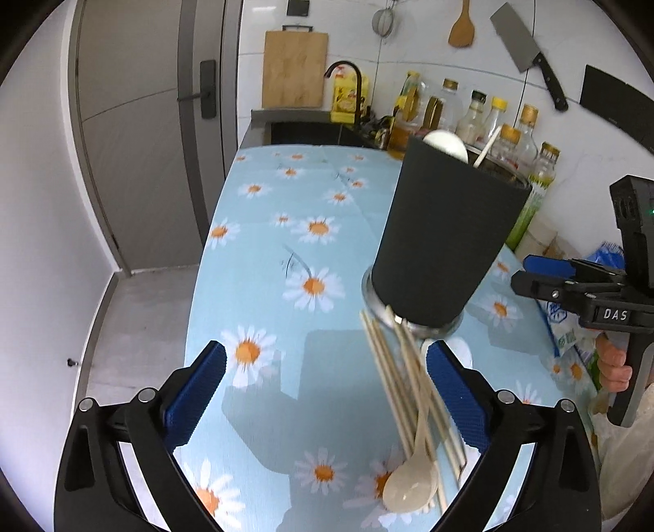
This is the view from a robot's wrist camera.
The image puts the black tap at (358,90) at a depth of 77.2 centimeters.
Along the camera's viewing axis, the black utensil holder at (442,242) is 16.3 centimeters out.
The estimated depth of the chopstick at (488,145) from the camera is 16.7 centimeters.
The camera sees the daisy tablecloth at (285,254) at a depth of 29.2 centimeters.
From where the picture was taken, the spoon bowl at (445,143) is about 13.9 centimeters away.
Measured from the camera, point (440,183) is 14.3 centimeters away.
